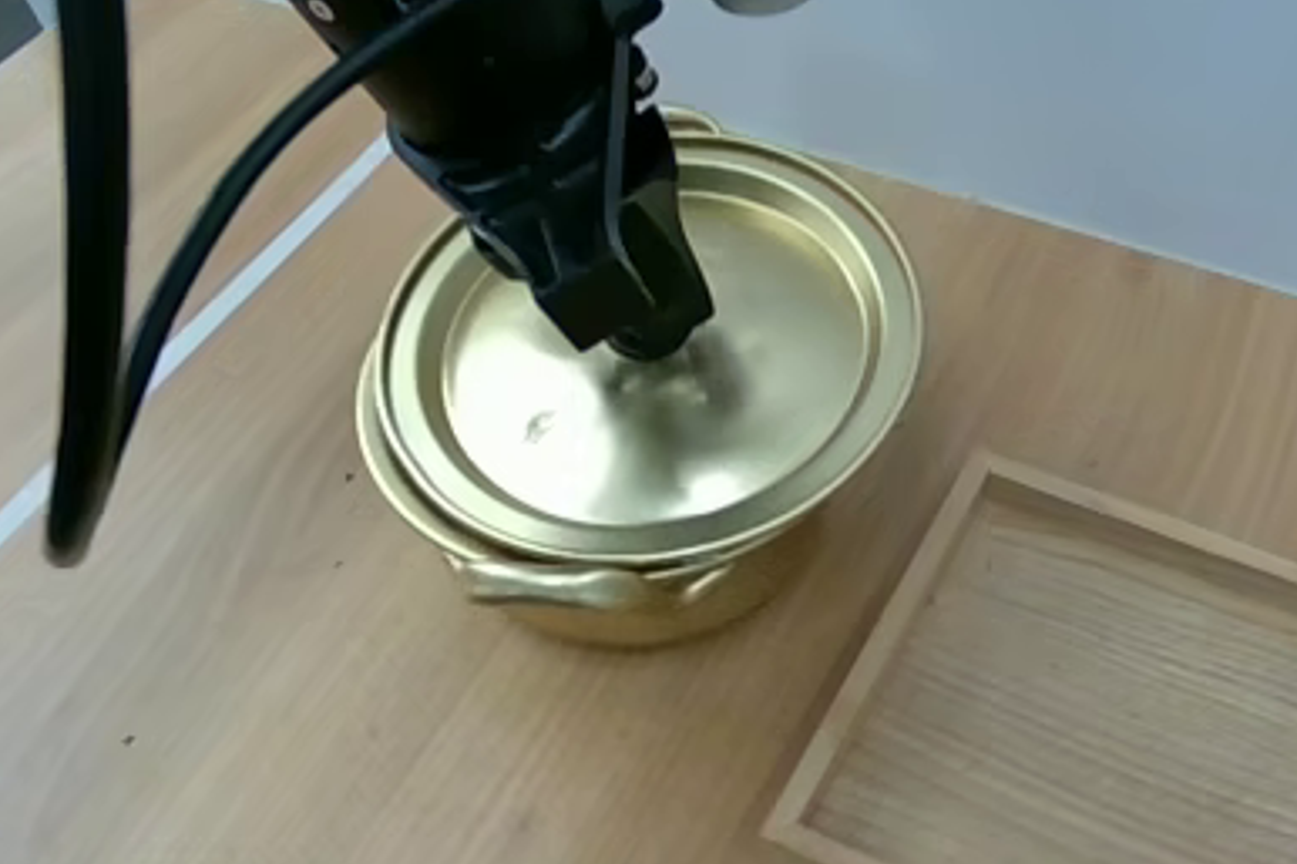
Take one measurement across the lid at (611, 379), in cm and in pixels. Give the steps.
Physical size ≈ 16.9 cm
Endpoints: (401, 460), (909, 266)
Apparent size = √((909 − 401)² + (460 − 266)²) = 544 px
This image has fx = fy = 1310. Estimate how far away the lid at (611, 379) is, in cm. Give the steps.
Distance = focal length × physical size / apparent size = 1310 × 16.9 / 544 = 40.7 cm
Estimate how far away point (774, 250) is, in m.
0.433
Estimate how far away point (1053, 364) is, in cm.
50.5
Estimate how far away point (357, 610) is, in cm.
45.2
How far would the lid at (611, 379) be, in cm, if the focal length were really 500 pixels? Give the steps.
Distance = focal length × physical size / apparent size = 500 × 16.9 / 544 = 15.5 cm
